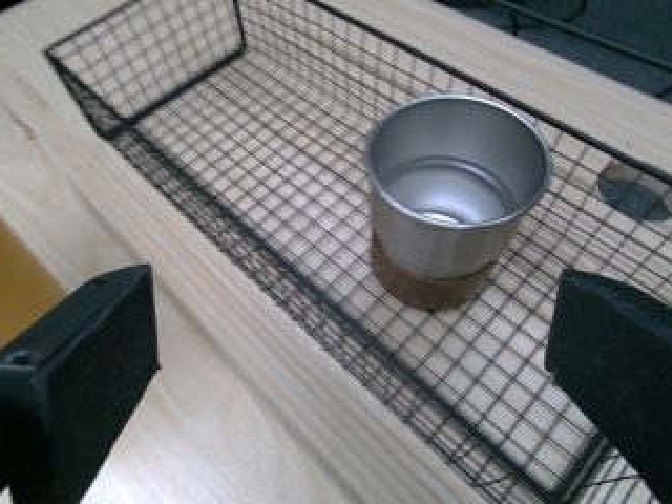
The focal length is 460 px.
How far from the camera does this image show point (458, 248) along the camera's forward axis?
0.641 feet

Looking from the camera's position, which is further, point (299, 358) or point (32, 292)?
point (299, 358)

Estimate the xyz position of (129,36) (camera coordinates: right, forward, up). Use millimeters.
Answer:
(-192, 409, 200)

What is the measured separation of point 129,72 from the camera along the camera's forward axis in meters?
0.381

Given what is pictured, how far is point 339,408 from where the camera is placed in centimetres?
23.0

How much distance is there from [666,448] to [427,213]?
19.0 cm

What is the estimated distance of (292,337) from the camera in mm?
251

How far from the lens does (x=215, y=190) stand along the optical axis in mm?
307

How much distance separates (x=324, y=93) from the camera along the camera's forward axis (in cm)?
35.5

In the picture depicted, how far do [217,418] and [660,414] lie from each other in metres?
0.202

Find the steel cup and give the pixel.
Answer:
(458, 190)

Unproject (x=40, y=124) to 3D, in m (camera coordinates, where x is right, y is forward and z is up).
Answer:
(-0.238, 0.350, 0.102)

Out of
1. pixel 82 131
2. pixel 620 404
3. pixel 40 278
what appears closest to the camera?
pixel 620 404

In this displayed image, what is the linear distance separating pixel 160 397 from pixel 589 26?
1701mm

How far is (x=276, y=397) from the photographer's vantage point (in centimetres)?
23.3

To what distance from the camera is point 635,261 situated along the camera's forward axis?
0.265m

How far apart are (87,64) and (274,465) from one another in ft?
1.225

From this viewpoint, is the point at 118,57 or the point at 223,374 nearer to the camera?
the point at 223,374
